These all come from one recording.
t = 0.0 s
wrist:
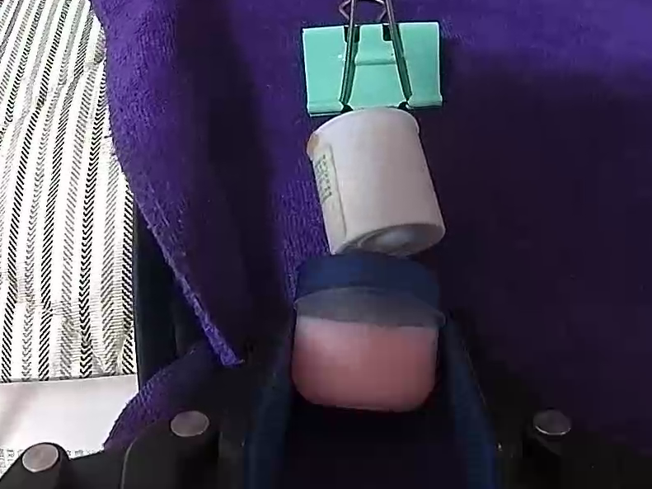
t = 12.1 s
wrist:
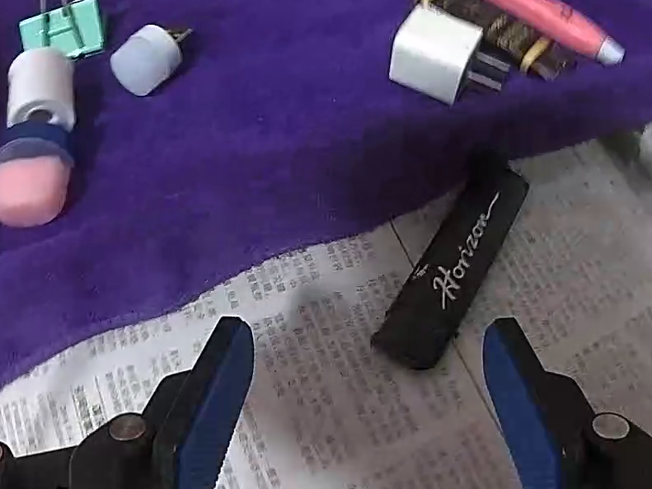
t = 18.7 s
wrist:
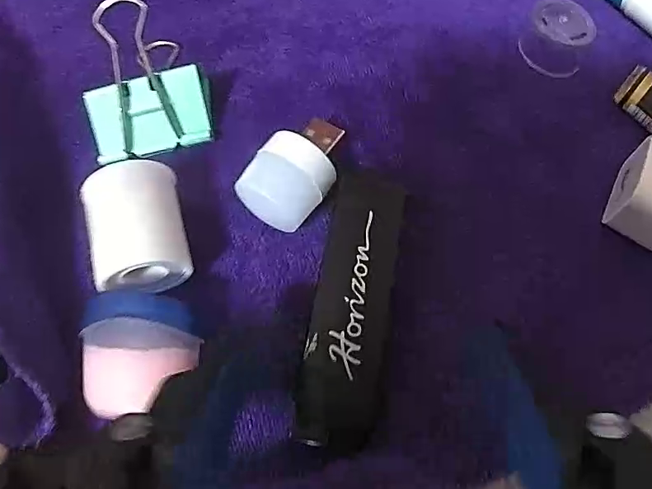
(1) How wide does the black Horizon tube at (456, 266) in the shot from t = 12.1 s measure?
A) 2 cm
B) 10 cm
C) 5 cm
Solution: A) 2 cm
